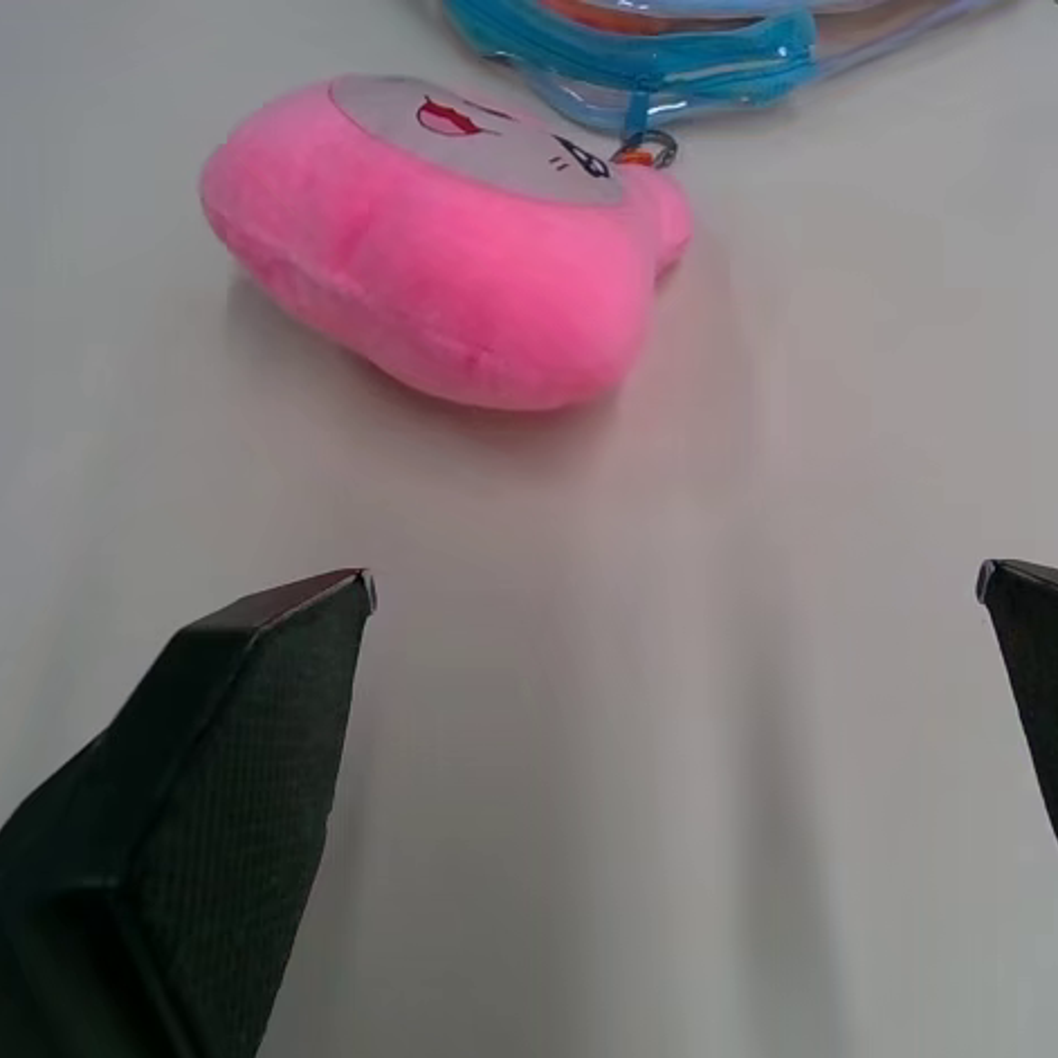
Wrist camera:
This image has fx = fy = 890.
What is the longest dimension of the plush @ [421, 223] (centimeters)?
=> about 9.0 cm
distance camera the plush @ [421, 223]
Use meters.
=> about 0.162 m
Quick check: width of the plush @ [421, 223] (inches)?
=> about 2.4 in
